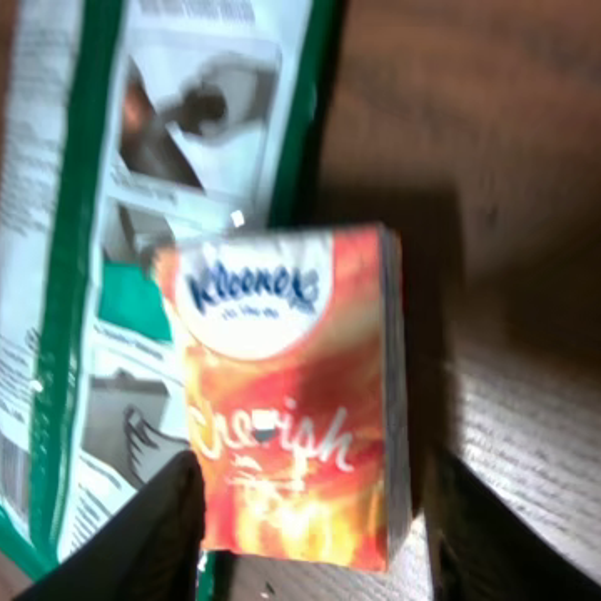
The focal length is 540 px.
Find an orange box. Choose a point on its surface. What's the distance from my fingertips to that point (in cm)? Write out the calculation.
Where the fingertips would meet: pixel (302, 496), depth ≈ 9.5 cm
Orange box: pixel (281, 299), depth ≈ 11.1 cm
Ahead = object depth − fingertip depth = 11.1 − 9.5 = 1.6 cm
Right of the fingertips ≈ -0.4 cm
Down from the fingertips ≈ -3.4 cm
Straight-line distance = √(ahead² + right² + down²) = √(1.6² + (-0.4)² + (-3.4)²) = 3.8 cm
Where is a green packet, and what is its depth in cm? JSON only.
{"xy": [162, 101], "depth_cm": 15.1}
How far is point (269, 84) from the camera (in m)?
0.135
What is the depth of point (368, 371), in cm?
10.9
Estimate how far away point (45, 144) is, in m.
0.180
